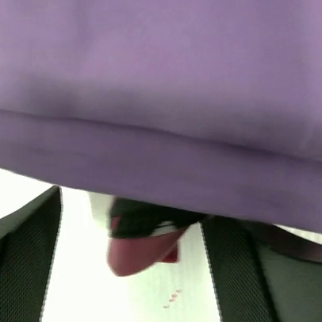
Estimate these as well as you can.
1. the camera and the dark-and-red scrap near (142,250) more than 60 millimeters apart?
yes
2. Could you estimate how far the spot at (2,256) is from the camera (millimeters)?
82 millimeters
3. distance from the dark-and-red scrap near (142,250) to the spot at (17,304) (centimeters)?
5 centimeters
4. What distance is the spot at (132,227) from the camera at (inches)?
5 inches
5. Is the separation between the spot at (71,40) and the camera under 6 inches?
yes
